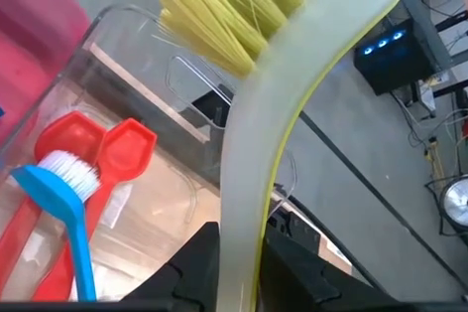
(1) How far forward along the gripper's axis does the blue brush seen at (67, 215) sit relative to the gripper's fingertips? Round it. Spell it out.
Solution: Nine centimetres
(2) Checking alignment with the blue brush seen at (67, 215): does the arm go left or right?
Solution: Left
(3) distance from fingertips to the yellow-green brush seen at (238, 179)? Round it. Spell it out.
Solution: Three centimetres
